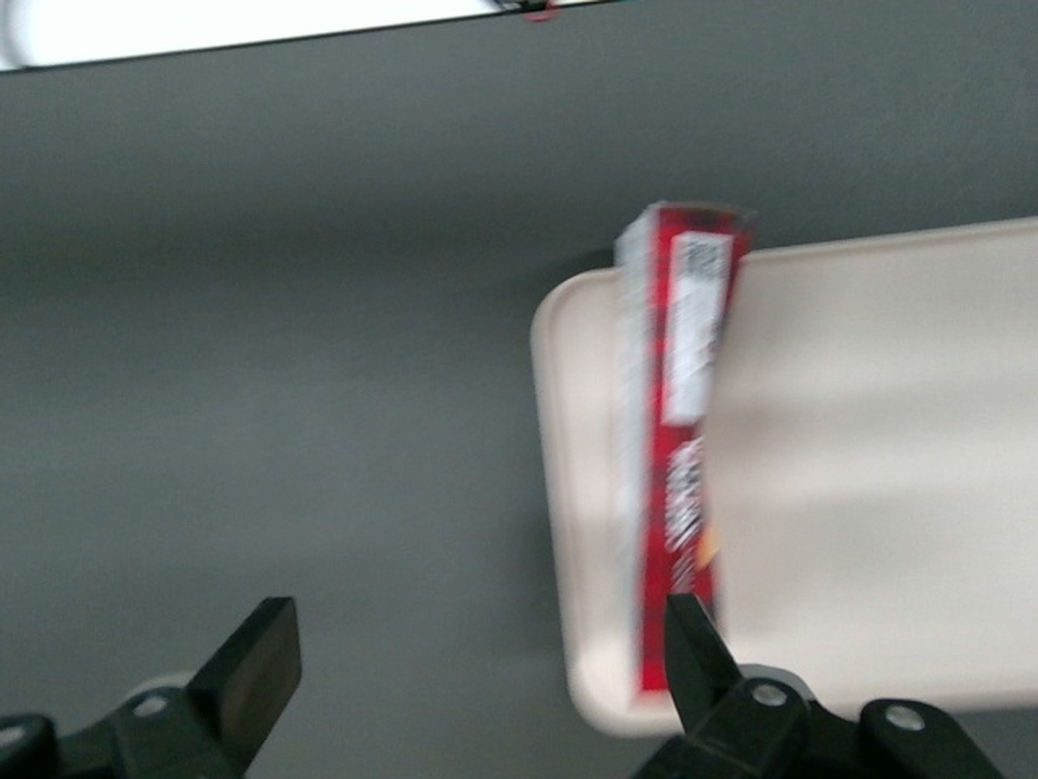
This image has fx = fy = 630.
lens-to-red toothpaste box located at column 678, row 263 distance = 27 cm
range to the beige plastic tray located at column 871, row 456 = 36 cm
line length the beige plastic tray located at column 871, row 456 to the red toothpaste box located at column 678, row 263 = 18 cm
